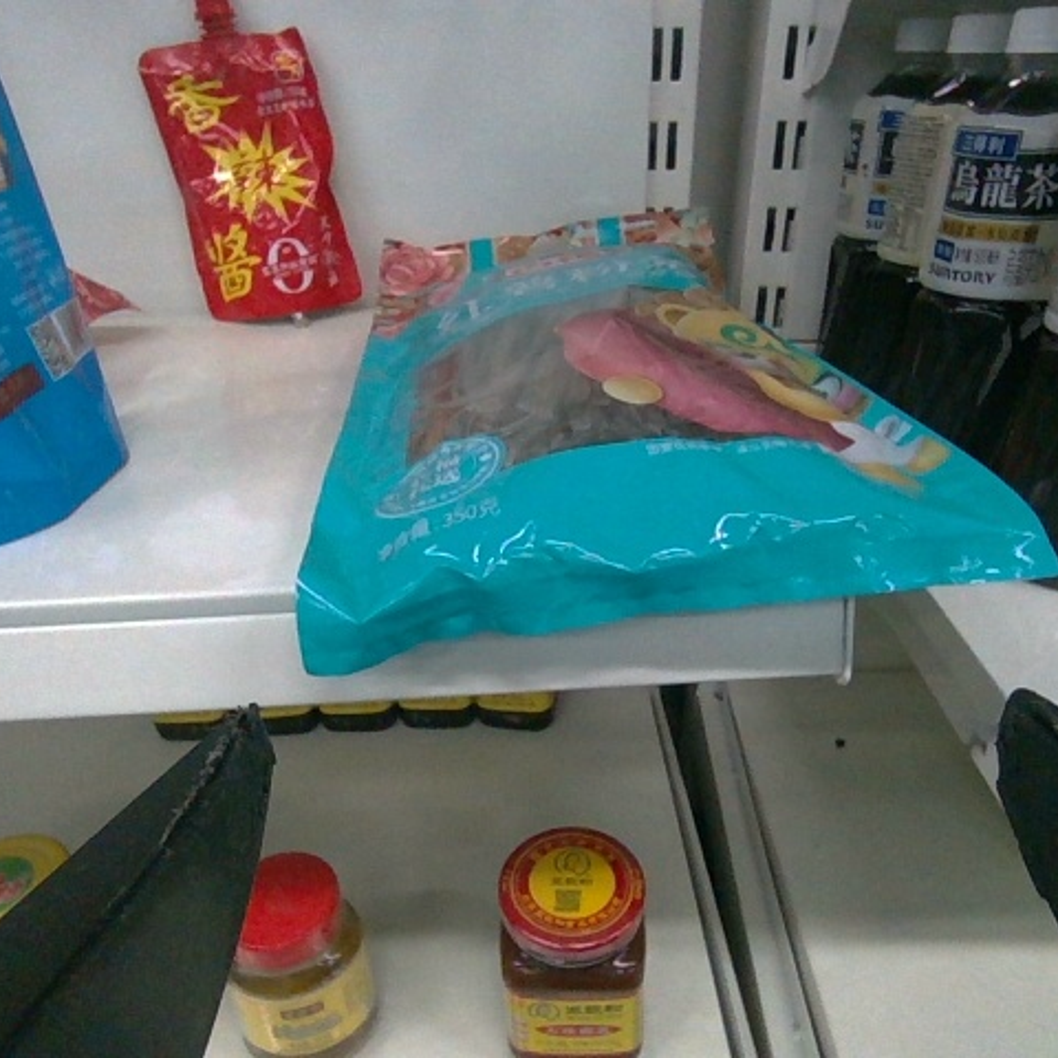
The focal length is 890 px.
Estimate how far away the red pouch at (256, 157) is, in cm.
50.5
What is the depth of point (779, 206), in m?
0.553
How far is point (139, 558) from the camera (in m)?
0.290
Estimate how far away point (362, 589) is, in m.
0.242
